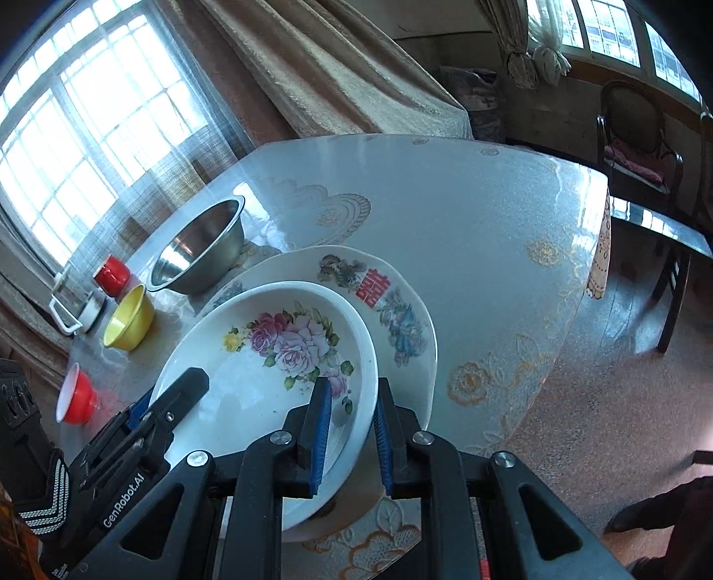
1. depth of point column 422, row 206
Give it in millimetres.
about 257 mm
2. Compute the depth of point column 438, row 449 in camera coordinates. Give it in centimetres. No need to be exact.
about 7 cm
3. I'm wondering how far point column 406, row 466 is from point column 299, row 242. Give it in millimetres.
about 264 mm
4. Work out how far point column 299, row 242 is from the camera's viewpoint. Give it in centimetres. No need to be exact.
about 29 cm
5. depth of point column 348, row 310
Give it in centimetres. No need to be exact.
about 14 cm
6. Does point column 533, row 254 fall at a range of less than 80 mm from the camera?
nope
